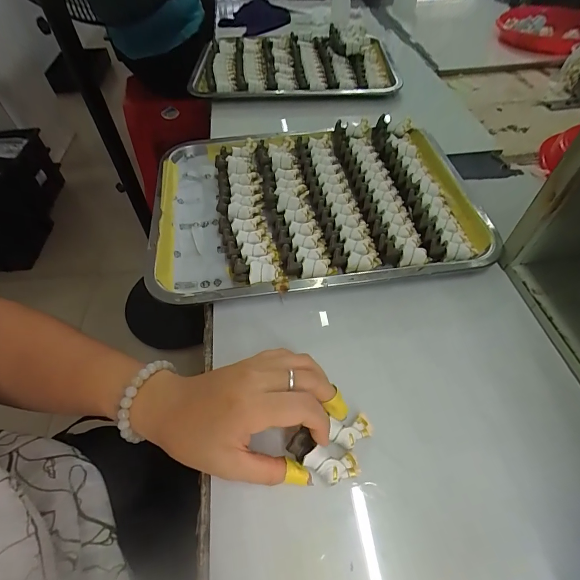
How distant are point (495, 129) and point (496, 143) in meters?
0.048

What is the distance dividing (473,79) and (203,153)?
52.2cm

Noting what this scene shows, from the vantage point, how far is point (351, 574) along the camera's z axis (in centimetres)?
21.1

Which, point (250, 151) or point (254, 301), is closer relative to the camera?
point (254, 301)

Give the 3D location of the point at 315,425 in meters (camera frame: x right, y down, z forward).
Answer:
(0.016, 0.084, 0.213)

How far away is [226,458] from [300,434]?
0.051 meters

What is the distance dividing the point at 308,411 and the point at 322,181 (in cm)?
27.7

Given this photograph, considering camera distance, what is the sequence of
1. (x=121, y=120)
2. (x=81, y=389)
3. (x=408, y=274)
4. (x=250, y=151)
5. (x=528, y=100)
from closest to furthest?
(x=81, y=389) → (x=408, y=274) → (x=250, y=151) → (x=528, y=100) → (x=121, y=120)

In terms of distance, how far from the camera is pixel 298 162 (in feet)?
1.403

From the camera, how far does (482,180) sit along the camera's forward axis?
0.434 meters

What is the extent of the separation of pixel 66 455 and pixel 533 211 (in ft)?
1.434

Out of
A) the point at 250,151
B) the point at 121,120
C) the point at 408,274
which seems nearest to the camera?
the point at 408,274

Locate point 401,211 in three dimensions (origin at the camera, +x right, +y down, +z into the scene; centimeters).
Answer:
(12.1, -8.5, 37.7)

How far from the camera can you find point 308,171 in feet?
1.352

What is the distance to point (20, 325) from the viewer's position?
0.931 feet

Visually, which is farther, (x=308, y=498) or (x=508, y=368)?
(x=508, y=368)

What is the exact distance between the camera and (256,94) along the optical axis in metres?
0.570

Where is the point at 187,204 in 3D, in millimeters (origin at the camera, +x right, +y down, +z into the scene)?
(-123, -103, 415)

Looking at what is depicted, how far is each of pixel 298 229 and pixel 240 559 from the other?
273 mm

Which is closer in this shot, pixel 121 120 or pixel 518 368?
pixel 518 368

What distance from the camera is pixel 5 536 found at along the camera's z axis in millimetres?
168

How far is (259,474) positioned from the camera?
0.222 meters

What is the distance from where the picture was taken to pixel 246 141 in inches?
17.87
